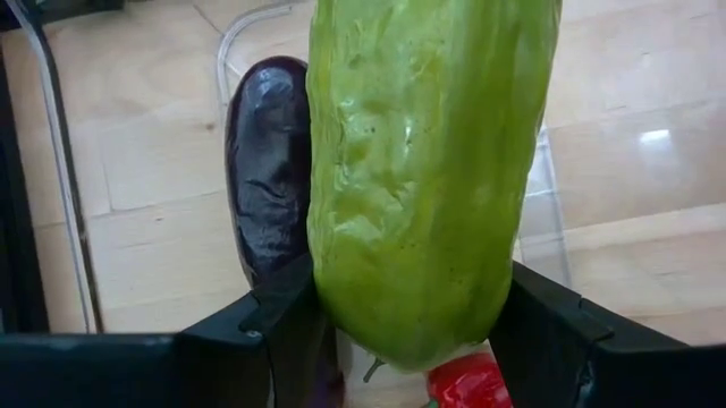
- If I'm looking through this camera, how far away is the glossy purple eggplant at [270, 164]?
- Roughly 5.4 inches.
- If I'm looking through this camera, how far away is the point at [563, 239]?
- Roughly 6.7 inches.
- If I'm looking through this camera, how far away is the point at [148, 19]?
- Roughly 7.2 inches.
- If I'm looking through this camera, how far away is the long bumpy green toy cucumber at [425, 170]?
- Roughly 2.6 inches.
